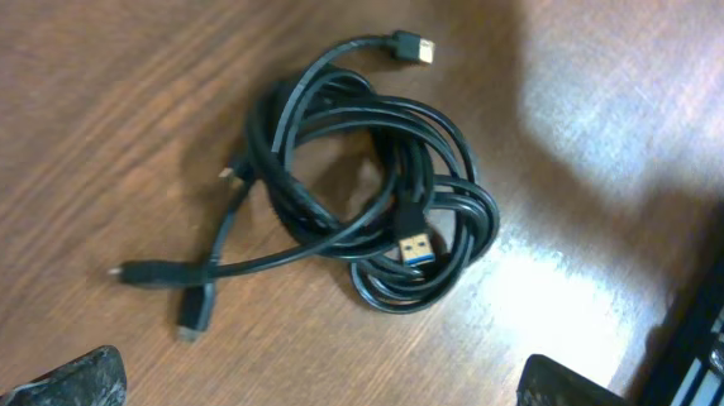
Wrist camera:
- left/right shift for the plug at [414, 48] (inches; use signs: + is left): -2
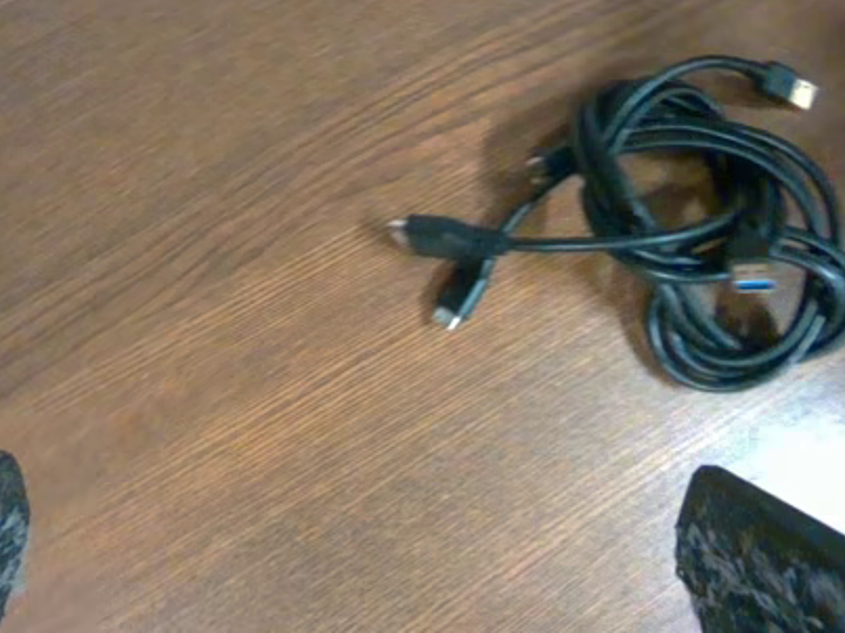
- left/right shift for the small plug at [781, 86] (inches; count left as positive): -8
